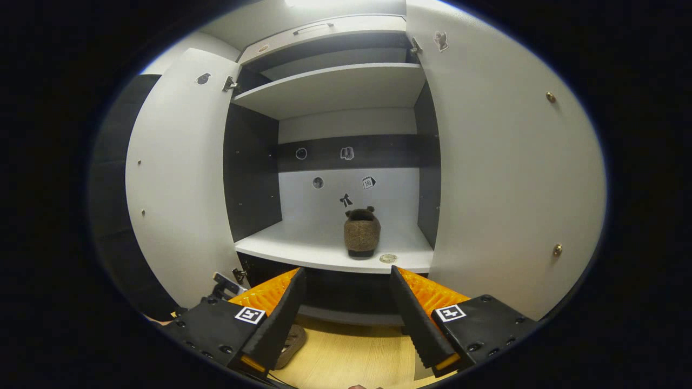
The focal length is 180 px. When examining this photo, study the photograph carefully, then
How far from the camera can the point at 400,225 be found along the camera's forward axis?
53.4 cm

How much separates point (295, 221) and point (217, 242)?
0.322 metres

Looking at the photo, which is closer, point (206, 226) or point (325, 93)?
point (206, 226)

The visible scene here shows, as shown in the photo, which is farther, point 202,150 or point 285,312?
point 202,150

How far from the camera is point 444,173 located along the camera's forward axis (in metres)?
0.234

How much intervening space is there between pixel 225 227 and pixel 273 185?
273 mm

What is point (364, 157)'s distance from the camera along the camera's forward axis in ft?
1.777

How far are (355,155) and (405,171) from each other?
0.561 ft

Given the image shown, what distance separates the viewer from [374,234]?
0.356 m

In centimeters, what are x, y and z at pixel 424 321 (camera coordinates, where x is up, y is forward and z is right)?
(-7.2, 6.0, 3.9)

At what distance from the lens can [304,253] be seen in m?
0.357

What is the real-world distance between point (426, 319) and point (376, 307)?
15.26 inches

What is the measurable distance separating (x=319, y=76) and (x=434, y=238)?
47.4 centimetres

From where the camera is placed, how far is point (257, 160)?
0.488m

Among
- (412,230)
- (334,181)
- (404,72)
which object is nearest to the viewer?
(404,72)

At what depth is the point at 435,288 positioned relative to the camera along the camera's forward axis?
93 millimetres

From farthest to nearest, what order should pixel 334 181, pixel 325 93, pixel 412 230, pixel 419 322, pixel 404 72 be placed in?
1. pixel 334 181
2. pixel 412 230
3. pixel 325 93
4. pixel 404 72
5. pixel 419 322

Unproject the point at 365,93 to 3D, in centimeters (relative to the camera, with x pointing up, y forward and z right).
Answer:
(32.3, 39.1, 4.9)

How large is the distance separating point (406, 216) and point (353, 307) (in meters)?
0.355

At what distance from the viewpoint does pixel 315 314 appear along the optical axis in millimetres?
337

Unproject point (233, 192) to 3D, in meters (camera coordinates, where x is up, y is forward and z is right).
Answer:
(0.019, 0.387, -0.300)

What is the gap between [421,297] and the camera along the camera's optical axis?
8.6 cm
